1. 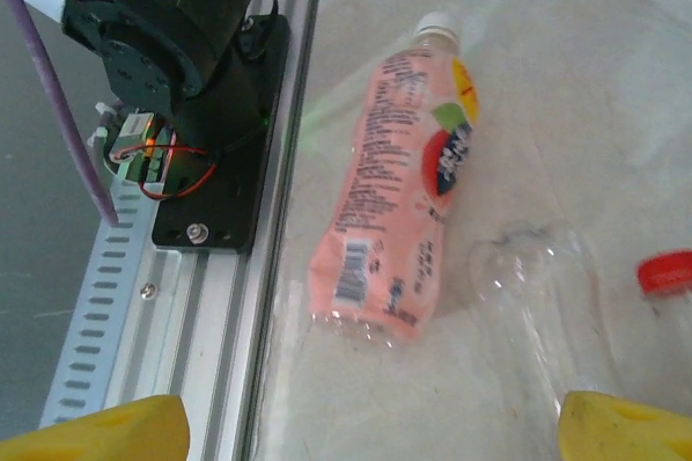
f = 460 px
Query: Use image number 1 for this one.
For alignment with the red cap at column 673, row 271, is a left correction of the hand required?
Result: no
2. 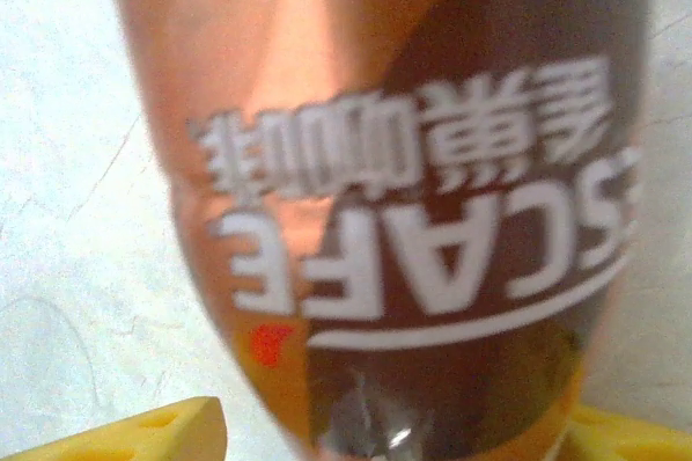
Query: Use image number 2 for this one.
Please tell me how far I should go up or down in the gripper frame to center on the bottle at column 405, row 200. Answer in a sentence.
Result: The bottle at column 405, row 200 is 5.6 centimetres up.
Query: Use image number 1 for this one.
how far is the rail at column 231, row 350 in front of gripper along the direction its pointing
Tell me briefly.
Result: Around 15.2 centimetres to go.
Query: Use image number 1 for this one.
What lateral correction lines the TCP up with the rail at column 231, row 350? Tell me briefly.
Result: About 8.3 centimetres left, I think.
